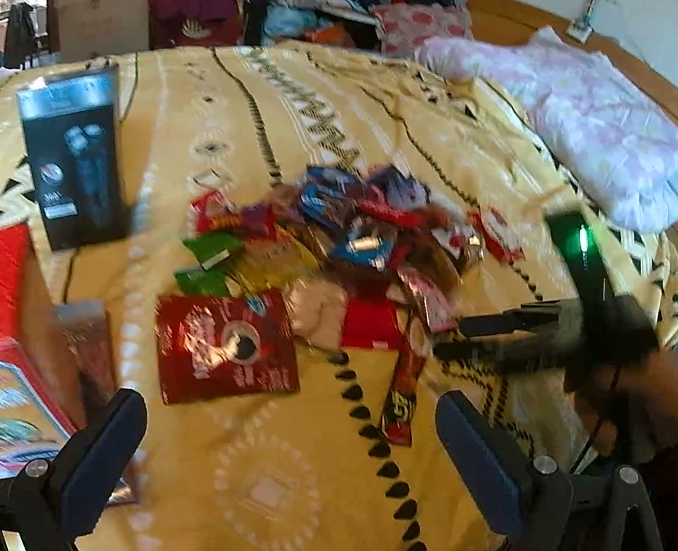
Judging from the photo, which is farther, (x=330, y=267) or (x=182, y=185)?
(x=182, y=185)

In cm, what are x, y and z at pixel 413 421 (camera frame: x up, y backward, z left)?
(-12.0, -26.8, -6.5)

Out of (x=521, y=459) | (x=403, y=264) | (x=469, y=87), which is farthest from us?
(x=469, y=87)

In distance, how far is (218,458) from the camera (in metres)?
0.21

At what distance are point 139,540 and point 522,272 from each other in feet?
1.79

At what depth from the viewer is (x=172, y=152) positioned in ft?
1.49

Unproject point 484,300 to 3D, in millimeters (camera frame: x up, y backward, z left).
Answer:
(-29, -402, -181)

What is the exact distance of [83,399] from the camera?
19.0 cm

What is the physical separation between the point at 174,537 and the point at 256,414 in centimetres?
11.4

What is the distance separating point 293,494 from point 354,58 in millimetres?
1187

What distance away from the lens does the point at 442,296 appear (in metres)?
0.36

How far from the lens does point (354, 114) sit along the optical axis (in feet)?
2.31

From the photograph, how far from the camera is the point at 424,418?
0.27 m

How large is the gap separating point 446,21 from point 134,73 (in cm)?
122.4

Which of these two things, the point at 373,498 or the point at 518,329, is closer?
the point at 373,498

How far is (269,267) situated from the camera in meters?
0.34

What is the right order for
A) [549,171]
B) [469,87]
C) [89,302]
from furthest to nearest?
[469,87] > [549,171] > [89,302]

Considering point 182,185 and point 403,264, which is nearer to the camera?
point 403,264

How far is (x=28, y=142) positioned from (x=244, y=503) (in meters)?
0.36

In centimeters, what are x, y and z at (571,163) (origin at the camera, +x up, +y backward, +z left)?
(24.7, -60.3, -51.5)

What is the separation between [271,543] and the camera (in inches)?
6.95

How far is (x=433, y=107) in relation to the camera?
80.1cm

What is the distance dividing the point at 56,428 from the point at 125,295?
0.554 ft
